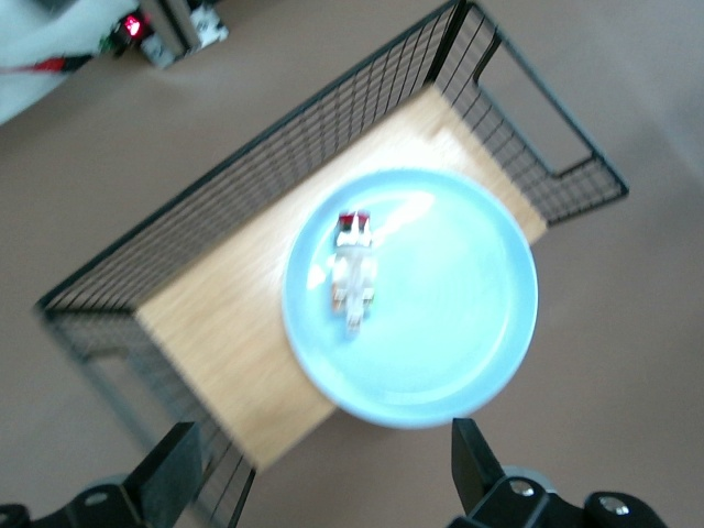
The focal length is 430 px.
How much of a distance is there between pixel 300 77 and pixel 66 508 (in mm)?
483

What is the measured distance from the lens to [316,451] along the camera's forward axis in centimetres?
46.3

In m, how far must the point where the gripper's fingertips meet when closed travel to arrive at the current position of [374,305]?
0.16

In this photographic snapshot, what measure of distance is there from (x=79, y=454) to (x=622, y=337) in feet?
2.02

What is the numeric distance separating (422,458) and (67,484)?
37.5cm

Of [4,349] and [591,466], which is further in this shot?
[591,466]

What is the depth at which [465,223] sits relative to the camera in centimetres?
32.2

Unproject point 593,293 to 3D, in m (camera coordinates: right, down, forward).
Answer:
(0.280, 0.029, 0.499)

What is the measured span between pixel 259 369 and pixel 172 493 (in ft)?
0.61

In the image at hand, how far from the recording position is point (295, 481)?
45.8 cm

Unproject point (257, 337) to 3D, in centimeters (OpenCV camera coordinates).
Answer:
(-7.1, 5.0, 31.3)

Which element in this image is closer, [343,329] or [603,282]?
[343,329]

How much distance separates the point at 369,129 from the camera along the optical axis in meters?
0.34

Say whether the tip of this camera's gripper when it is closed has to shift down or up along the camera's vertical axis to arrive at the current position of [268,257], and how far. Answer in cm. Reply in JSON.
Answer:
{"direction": "up", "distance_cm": 7.0}

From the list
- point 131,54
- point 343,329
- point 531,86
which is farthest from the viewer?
point 531,86

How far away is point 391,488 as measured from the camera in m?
0.47

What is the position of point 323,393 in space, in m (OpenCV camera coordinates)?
(-0.023, 0.091, 0.312)

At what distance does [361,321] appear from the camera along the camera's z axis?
0.31m

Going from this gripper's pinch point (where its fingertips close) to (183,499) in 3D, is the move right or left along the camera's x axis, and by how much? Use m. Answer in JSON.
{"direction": "left", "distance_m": 0.044}

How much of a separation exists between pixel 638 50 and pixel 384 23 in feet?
1.06

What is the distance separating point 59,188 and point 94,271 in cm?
25.5

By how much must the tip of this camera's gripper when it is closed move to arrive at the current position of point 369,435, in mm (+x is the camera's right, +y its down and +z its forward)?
(25, 121, 305)

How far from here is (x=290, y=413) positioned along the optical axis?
0.31 m

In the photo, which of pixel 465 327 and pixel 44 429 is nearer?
pixel 465 327

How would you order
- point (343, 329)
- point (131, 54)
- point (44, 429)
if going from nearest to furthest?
1. point (343, 329)
2. point (44, 429)
3. point (131, 54)

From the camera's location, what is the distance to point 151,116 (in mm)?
476

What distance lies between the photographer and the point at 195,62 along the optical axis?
19.11 inches
